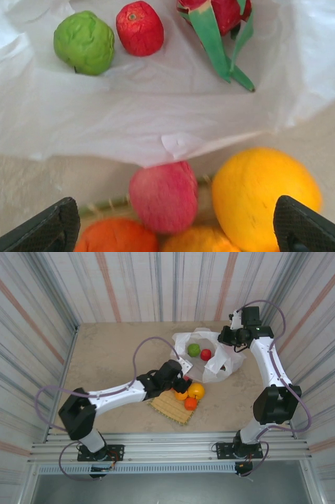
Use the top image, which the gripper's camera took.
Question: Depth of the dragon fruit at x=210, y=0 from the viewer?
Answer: 266 millimetres

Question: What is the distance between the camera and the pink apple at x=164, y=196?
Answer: 181 millimetres

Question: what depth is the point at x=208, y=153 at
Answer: 264 millimetres

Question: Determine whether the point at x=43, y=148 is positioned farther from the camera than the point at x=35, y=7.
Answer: no

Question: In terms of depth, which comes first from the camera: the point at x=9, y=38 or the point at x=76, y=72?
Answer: the point at x=76, y=72

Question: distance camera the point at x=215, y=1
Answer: 269 millimetres

